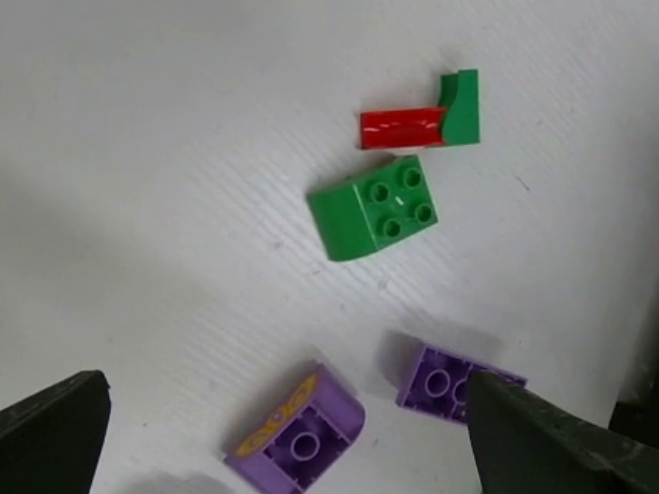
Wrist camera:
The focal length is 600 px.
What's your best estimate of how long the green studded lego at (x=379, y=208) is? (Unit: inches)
Best guess, 2 inches.

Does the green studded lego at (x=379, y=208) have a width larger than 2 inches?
no

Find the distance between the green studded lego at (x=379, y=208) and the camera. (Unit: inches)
Roughly 10 inches from the viewpoint.

